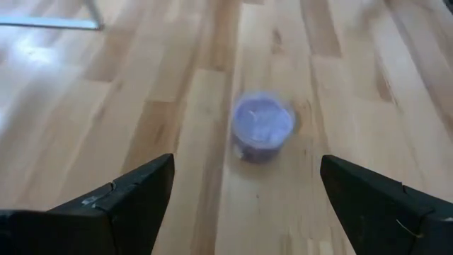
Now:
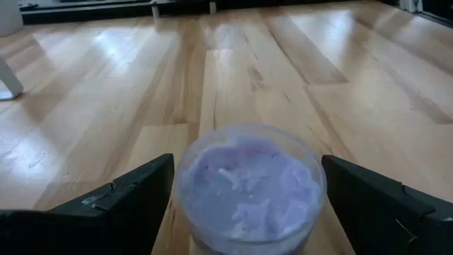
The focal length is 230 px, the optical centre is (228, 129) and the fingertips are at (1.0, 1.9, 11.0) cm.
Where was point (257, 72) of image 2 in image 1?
[279, 35]
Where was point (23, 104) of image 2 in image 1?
[104, 37]
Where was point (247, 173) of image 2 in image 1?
[262, 115]
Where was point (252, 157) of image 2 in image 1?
[265, 105]
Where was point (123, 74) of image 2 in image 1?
[176, 15]
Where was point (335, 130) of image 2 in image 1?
[317, 95]
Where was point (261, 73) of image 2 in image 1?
[281, 37]
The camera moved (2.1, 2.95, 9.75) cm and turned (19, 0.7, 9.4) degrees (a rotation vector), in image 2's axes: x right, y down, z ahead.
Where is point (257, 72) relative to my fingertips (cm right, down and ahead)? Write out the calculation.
In image 1: (279, 35)
Lens distortion: small
Without the rotation = (279, 35) rotated by (-19, -0.7, -9.4) degrees = (263, 110)
Disparity in y = 110 - 72 = 38 px
Pixels from centre = 110 - 129 = -19 px
Depth = (focal length * move down - pixels from centre * move ahead) / disparity = (230 * 2.95 - (-19) * 9.75) / 38 = (678.5 - (-185.25)) / 38 = 863.75 / 38 = 22.7 cm
Right of the camera = (x - centre x) * depth / focal length = (257 - 228) * 22.7 / 230 = 2.9 cm
Down from the camera = (y - centre y) * depth / focal length = (72 - 129) * 22.7 / 230 = -5.6 cm
From the fingertips = (right, down, depth) - fingertips = (2.9, -5.6, 22.7) - (1.0, 1.9, 11.0) = (1.9, -7.5, 11.7) cm
Between the fingers? no
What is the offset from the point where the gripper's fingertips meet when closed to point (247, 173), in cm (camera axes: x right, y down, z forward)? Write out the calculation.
In image 1: (262, 115)
Lens distortion: small, but the parallax is too slight for a reliable depth
Depth by eye ≈ 8.6 cm
Right of the camera = (x - centre x) * depth / focal length = (247 - 228) * 8.6 / 230 = 0.7 cm
Down from the camera = (y - centre y) * depth / focal length = (173 - 129) * 8.6 / 230 = 1.6 cm
From the fingertips = (right, down, depth) - fingertips = (0.7, 1.6, 8.6) - (1.0, 1.9, 11.0) = (-0.3, -0.3, -2.4) cm
Between the fingers? maybe
